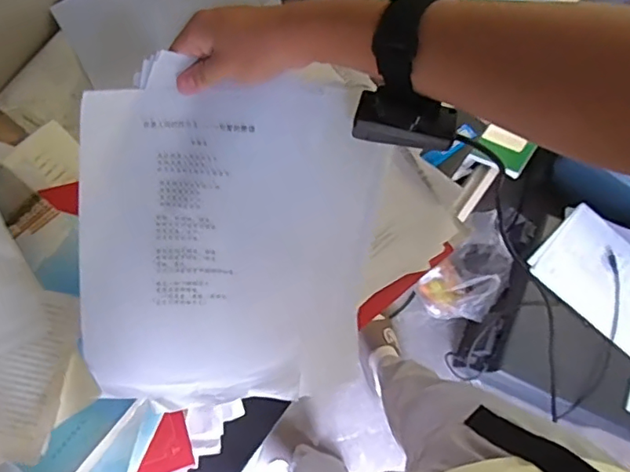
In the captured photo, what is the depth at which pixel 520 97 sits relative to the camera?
0.327m

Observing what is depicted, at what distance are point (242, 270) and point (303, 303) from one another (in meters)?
0.066

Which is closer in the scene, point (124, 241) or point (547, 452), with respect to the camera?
point (124, 241)

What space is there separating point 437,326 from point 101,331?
1150 mm

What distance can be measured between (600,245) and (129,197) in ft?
3.920

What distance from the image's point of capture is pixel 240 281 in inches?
19.25

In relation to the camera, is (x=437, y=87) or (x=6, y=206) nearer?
(x=437, y=87)

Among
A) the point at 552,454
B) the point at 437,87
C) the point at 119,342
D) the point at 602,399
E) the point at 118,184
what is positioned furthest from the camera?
the point at 602,399

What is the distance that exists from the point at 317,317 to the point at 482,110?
9.77 inches

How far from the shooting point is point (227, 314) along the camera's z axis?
0.499m

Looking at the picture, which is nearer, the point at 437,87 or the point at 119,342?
the point at 437,87

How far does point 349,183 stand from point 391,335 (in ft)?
3.351

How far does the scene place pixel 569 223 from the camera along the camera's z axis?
4.334 feet

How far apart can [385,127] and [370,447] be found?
3.933ft

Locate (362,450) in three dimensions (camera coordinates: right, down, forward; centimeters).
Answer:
(11.0, 54.9, 140.8)

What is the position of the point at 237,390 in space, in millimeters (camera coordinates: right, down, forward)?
(-80, 154, 520)

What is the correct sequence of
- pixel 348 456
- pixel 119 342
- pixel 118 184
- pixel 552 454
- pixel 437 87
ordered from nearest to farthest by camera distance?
pixel 437 87, pixel 118 184, pixel 119 342, pixel 552 454, pixel 348 456

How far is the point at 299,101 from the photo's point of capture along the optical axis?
420mm

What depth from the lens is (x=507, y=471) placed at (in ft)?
1.798

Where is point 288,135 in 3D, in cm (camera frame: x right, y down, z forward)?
(-2.4, -8.4, 43.1)

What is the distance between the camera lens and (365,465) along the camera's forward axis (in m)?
1.406

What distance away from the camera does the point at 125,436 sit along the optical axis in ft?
1.731

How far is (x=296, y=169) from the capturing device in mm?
442
